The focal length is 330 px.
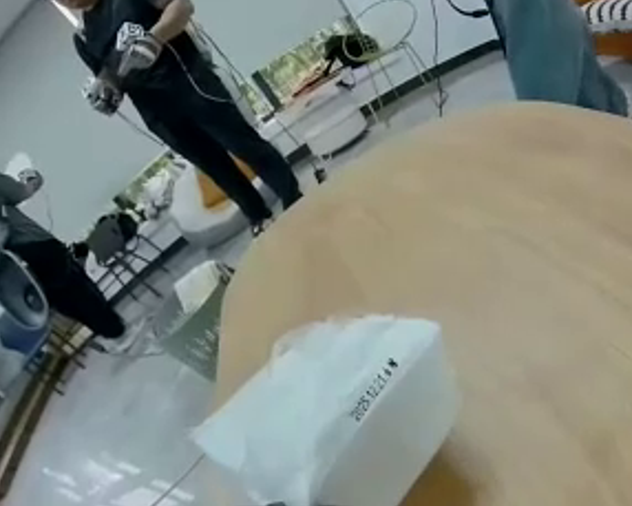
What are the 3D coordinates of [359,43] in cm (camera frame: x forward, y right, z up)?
(241.8, 31.7, 156.3)

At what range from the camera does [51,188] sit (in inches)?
106.37

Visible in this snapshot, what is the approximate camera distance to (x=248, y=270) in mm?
454

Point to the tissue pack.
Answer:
(343,401)

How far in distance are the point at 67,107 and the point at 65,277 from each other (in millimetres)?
1653

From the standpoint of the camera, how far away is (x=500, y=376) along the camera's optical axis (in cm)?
15.7

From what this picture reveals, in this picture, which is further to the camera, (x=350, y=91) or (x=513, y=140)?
(x=350, y=91)

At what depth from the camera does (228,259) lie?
205.7 centimetres

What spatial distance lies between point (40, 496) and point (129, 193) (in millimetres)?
2534

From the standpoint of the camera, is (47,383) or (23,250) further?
(47,383)

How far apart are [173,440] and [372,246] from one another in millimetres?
1060

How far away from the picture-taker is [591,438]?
0.108 metres

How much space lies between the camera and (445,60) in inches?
105.81

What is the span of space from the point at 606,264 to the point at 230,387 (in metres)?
0.302

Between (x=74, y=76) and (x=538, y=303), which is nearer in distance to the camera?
(x=538, y=303)

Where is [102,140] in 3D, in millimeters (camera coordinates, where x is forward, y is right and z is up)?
(2662, -1807, 1065)

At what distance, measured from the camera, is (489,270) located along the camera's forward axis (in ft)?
0.730

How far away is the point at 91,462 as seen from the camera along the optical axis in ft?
3.778
